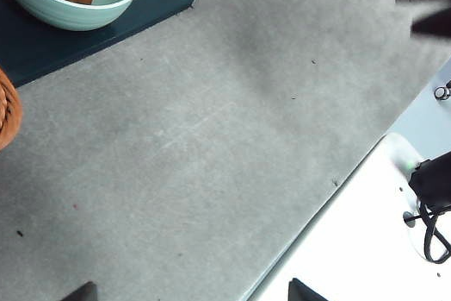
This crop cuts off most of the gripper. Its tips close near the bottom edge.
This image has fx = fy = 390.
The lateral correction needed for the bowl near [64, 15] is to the left.
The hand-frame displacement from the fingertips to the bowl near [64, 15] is 4.1 inches left, 3.8 inches up and 9.4 inches forward.
